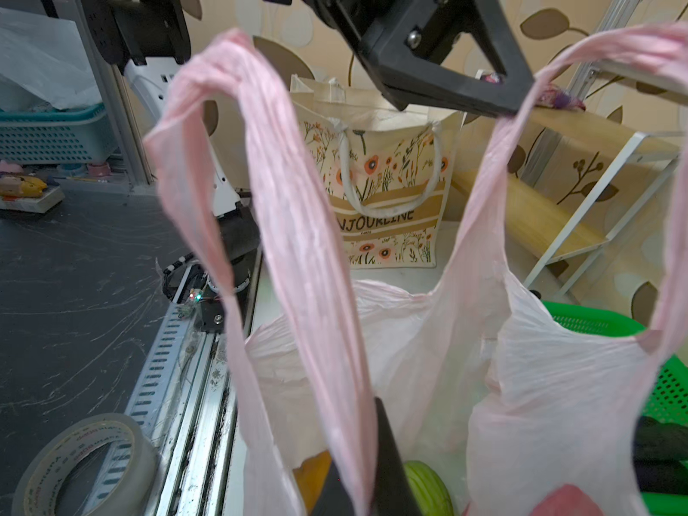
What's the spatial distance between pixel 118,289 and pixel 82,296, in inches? 1.8 inches.
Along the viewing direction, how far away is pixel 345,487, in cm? 6.1 centimetres.
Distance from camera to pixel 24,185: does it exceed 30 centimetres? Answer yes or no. Yes.
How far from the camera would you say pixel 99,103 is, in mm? 685 millimetres.
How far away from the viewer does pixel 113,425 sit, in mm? 341 millimetres.
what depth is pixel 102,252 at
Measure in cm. 56.4 centimetres.
